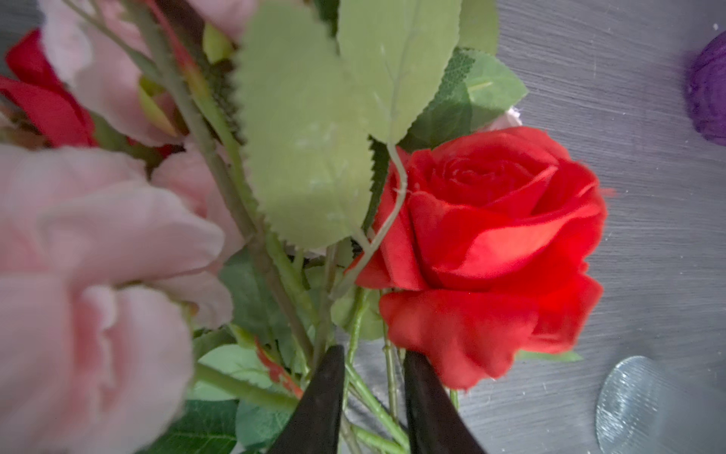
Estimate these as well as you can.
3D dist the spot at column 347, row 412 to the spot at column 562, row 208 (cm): 15.4
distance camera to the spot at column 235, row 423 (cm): 12.8
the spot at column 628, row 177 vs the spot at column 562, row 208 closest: spot at column 562, row 208
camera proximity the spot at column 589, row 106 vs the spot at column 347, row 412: spot at column 347, row 412
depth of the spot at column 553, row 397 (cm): 19.6
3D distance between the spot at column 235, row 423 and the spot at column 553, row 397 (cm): 22.2
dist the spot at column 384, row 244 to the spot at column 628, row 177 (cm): 26.0
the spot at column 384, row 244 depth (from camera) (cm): 8.7
